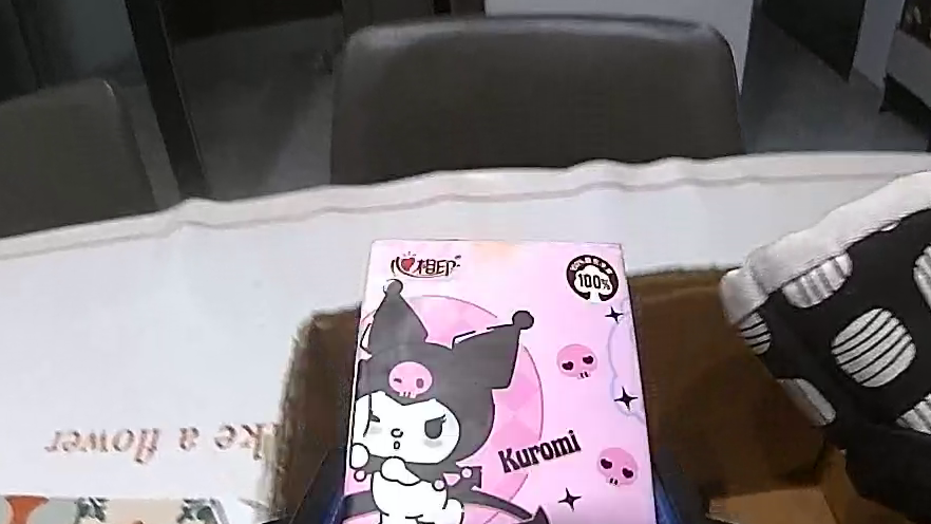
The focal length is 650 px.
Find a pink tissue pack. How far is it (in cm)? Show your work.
Position in the image: (497, 481)
Endpoints: (346, 426), (645, 426)
Size in the image = 645 - 346 = 299 px
True size: about 5.0 cm
Depth = focal length * true size / size in the image = 650 * 5.0 / 299 = 10.9 cm
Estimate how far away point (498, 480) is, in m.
0.10
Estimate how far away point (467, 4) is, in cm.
120.8
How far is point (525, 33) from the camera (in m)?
0.54
